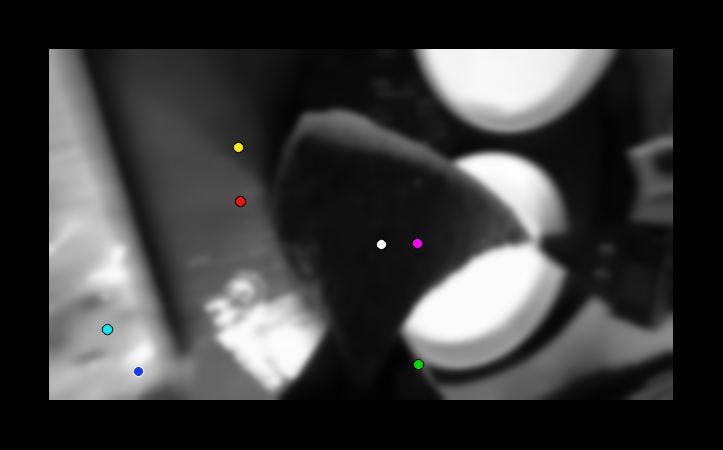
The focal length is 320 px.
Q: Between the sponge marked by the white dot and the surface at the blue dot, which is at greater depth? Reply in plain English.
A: The surface at the blue dot, it's more distant.
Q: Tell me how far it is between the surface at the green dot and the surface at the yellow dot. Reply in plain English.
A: I'd say 18.7 centimetres.
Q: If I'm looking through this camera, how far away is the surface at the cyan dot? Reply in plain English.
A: Estimated at 19.2 centimetres.
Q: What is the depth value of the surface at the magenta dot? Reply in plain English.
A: Approximately 7.0 centimetres.
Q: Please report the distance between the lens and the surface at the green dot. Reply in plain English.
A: The depth is 6.8 centimetres.
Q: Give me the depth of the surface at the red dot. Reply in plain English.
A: 21.5 centimetres.
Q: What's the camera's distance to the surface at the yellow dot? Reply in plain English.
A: Its depth is about 20.8 centimetres.
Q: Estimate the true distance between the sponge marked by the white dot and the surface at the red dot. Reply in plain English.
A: About 17.1 centimetres apart.
